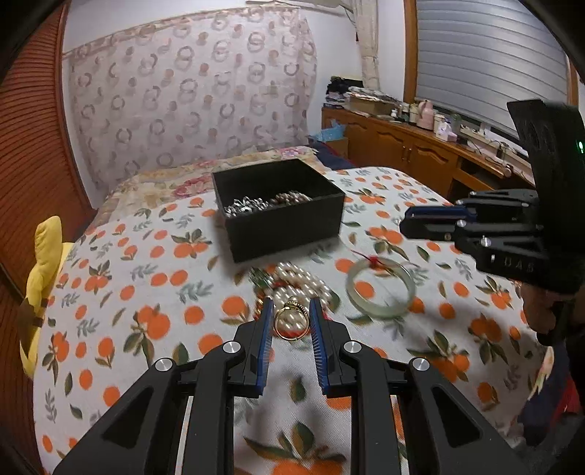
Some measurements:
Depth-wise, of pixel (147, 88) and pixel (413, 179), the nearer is pixel (413, 179).
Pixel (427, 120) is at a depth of 1.28 m.
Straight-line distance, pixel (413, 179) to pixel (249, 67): 1.94 m.
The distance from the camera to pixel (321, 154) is 1.34 m.
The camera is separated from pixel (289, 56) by 1.53 m.
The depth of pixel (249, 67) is 1.50 m.
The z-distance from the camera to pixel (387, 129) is 1.42 m.
